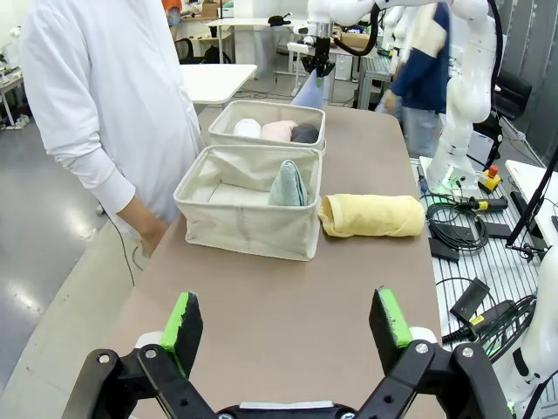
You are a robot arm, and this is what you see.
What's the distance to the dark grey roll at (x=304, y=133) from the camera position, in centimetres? Its depth is about 86.2 centimetres.
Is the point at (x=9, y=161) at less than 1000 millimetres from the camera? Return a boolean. False
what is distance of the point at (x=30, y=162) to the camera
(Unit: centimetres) Roughly 257.6 centimetres from the viewpoint.
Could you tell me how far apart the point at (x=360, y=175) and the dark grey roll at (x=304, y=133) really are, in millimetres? Just about 196 millimetres.
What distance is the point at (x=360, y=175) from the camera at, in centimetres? Roughly 85.7 centimetres.
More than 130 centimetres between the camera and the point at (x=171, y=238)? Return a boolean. False
